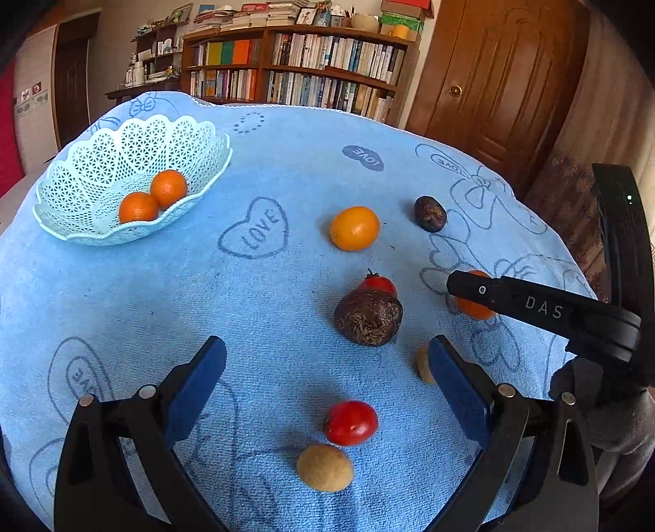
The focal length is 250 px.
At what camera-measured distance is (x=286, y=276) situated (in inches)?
7.33

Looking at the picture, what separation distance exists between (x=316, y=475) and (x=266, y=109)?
1.693 ft

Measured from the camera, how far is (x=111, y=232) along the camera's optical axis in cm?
12.6

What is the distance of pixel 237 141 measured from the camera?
330mm

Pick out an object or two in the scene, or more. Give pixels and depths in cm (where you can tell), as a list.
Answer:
- stemmed red tomato (380, 283)
- tan round fruit (324, 467): 8.9 cm
- blue towel-covered tabletop (278, 163): 29.7 cm

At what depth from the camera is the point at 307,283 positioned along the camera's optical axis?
0.19 metres

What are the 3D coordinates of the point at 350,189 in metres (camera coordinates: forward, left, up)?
(0.284, -0.030, 0.092)

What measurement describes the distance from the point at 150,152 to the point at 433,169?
442mm

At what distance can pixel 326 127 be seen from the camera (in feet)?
1.31

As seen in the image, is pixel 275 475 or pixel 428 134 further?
pixel 428 134

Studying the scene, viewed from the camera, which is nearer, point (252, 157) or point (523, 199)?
point (252, 157)

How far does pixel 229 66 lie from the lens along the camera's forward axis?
1.18 metres

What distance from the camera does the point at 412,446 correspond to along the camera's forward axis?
0.12 meters

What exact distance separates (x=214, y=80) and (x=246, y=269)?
6.232ft

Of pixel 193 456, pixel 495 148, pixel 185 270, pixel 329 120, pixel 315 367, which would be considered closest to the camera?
pixel 193 456

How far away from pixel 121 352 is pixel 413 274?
9.29 inches

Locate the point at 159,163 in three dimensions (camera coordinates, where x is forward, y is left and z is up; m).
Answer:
(0.241, 0.203, 0.128)

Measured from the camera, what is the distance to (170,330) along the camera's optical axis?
137mm
